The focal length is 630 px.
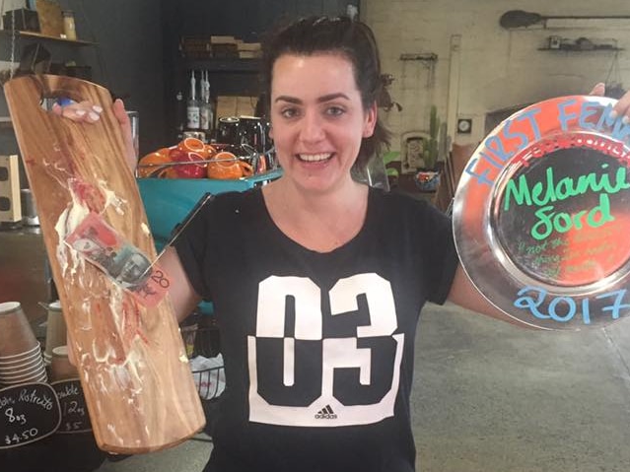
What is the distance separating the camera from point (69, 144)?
1008 mm

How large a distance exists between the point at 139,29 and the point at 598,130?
178 inches

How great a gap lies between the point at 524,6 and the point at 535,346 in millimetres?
4109

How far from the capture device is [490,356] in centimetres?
347

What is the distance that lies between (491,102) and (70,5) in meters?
4.40

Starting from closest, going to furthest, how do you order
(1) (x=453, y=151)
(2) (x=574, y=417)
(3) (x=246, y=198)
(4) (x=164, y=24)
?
(3) (x=246, y=198), (1) (x=453, y=151), (2) (x=574, y=417), (4) (x=164, y=24)

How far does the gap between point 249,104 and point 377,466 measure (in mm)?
3978

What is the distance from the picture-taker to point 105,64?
4.26 m

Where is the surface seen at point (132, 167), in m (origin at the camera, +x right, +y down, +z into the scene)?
(-0.31, -0.12, 1.08)

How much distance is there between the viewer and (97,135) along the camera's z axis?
103 cm

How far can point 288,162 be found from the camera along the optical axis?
102 centimetres

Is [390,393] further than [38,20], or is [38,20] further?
[38,20]

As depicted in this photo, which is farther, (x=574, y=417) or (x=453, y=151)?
(x=574, y=417)

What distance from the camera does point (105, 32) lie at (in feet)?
14.0

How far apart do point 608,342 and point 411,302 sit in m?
3.10

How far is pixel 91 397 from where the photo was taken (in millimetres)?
927

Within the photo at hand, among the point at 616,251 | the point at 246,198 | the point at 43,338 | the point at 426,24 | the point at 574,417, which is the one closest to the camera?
the point at 616,251

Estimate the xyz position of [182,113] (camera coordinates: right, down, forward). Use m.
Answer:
(-1.09, -1.01, 5.15)

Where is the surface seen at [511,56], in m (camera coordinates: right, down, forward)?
(2.03, -1.85, 6.47)

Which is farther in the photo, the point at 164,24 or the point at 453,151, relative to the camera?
the point at 164,24

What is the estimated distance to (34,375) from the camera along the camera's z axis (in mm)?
1544

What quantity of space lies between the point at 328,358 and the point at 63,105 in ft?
1.96

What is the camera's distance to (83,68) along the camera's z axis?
3757mm
